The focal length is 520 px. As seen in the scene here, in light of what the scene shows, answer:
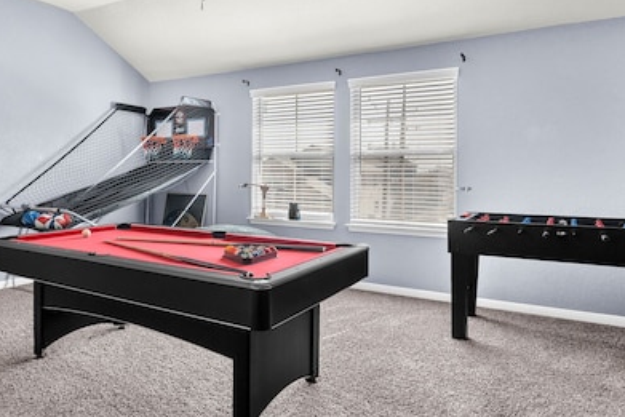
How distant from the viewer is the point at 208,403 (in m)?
2.64

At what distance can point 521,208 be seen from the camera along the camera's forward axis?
15.0 feet

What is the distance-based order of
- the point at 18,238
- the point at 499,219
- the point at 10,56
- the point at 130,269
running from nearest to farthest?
the point at 130,269
the point at 18,238
the point at 499,219
the point at 10,56

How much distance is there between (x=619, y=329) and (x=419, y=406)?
89.2 inches

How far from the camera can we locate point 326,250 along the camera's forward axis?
2775mm

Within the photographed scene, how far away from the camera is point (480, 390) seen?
9.74ft

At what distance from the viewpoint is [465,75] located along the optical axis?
15.6 ft

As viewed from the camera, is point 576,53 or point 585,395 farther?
point 576,53

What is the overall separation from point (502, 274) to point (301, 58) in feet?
9.50

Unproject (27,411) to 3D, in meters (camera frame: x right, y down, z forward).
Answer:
(-1.38, 0.98, 2.45)

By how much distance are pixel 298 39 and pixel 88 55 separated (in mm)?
2448

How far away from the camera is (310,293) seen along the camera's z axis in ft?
7.36

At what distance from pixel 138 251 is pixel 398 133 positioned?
3.19 meters

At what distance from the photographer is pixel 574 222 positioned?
386cm

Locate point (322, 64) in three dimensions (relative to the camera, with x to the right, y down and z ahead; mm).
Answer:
(90, -1531, 5468)

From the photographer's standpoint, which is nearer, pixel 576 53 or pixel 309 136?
pixel 576 53

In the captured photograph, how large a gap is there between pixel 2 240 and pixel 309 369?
6.18ft

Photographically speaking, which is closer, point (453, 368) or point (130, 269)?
point (130, 269)

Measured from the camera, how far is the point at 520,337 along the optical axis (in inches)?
154

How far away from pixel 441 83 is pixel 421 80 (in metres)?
0.20

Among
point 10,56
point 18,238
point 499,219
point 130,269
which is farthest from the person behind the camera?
point 10,56

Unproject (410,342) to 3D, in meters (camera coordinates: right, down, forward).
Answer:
(0.65, 0.92, 3.73)

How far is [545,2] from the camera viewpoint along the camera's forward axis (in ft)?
13.5
